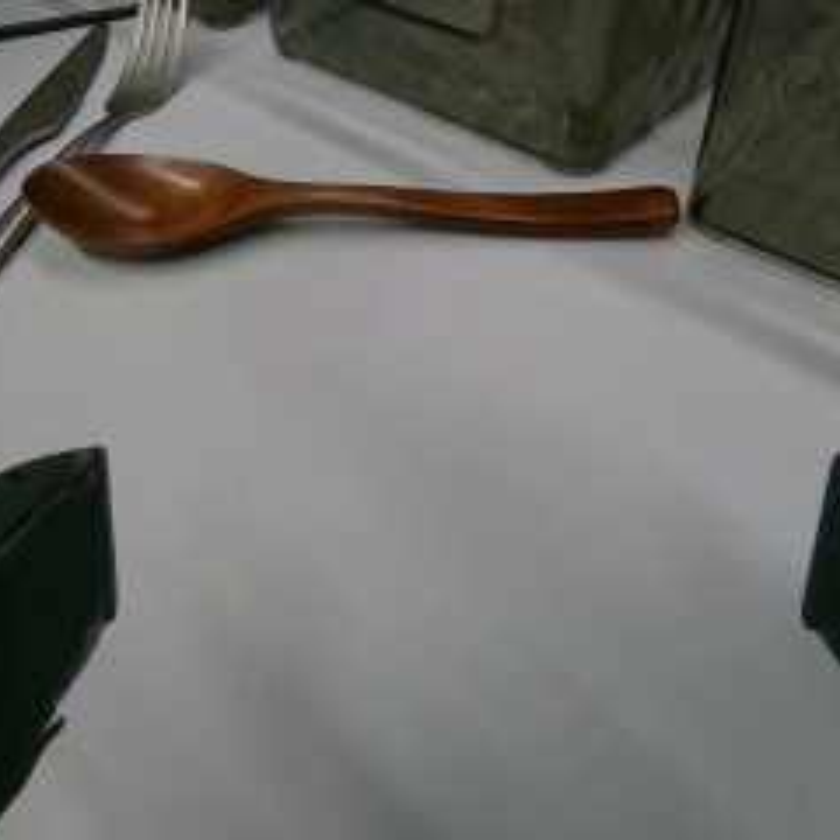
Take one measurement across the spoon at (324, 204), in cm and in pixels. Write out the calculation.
Actual size ≈ 17.7 cm
Edge pixels: (29, 204), (677, 204)
Size in pixels = 677 − 29 = 648 px
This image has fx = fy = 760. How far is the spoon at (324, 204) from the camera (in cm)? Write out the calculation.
Depth = focal length × actual size ÷ size in pixels = 760 × 17.7 ÷ 648 = 20.8 cm
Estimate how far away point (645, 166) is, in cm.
22.4
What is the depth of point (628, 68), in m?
0.21
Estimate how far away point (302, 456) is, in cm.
16.7
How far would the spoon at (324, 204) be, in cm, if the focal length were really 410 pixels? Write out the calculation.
Depth = focal length × actual size ÷ size in pixels = 410 × 17.7 ÷ 648 = 11.2 cm
